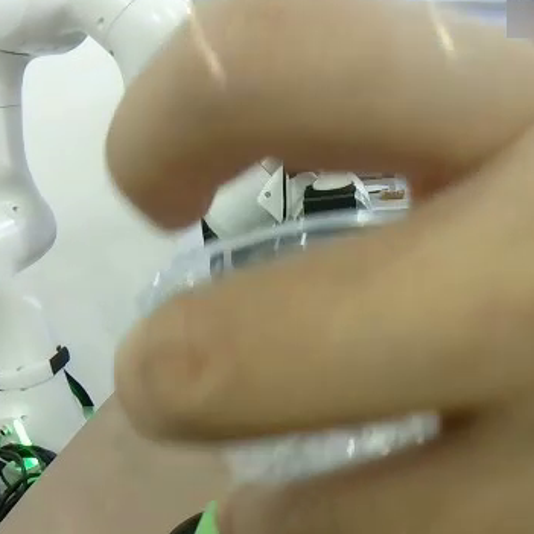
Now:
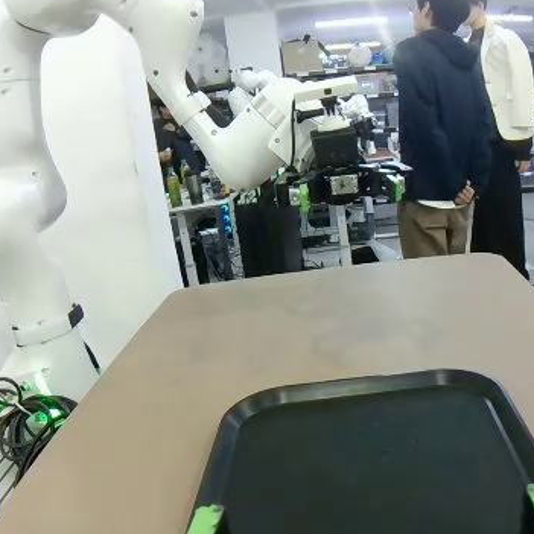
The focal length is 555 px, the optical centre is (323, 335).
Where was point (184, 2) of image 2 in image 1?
[168, 22]
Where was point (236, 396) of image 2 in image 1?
[189, 505]
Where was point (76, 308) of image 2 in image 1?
[61, 351]
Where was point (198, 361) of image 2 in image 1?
[164, 443]
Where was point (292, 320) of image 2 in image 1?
hidden
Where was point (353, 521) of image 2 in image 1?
out of view
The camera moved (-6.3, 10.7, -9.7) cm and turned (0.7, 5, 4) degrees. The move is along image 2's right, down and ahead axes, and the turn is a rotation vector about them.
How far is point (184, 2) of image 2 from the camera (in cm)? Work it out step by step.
Same point in image 1: (168, 22)
Lens distortion: too large to triangulate
Depth by eye ~ 64.1 cm
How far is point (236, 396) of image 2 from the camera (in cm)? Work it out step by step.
Same point in image 1: (189, 505)
Lens distortion: too large to triangulate
Depth by eye ~ 56.0 cm
